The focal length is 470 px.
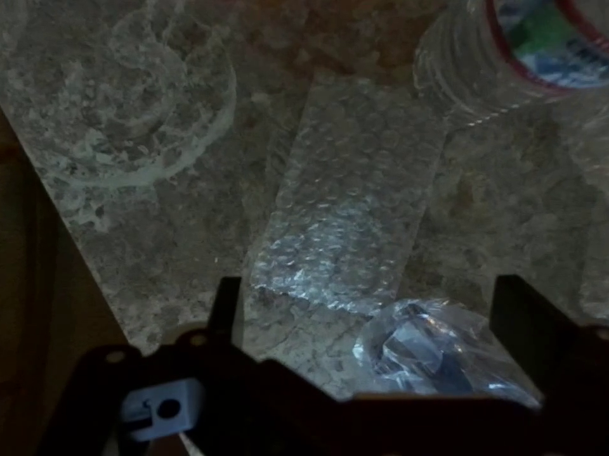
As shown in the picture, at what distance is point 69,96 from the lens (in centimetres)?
25.2

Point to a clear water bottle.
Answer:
(540, 57)

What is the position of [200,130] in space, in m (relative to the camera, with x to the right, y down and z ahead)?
(-0.058, -0.055, 0.258)

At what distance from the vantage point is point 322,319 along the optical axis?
0.887ft

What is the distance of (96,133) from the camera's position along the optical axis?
0.836ft

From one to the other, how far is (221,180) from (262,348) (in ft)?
0.33

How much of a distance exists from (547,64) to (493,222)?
13.0 centimetres

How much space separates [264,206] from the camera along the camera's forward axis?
0.26 m

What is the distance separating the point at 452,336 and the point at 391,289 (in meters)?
0.04

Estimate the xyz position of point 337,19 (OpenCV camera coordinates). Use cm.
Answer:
(1.8, -11.5, 25.9)

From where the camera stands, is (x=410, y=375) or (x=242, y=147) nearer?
(x=410, y=375)

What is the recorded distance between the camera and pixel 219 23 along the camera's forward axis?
255 millimetres

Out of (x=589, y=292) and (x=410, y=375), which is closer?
(x=410, y=375)

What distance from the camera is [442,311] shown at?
0.25m

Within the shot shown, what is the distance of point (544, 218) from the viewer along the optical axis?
275 mm

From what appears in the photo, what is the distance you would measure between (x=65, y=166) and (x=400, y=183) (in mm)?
188

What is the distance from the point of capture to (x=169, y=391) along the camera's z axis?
0.11m

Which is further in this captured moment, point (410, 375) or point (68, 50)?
point (68, 50)
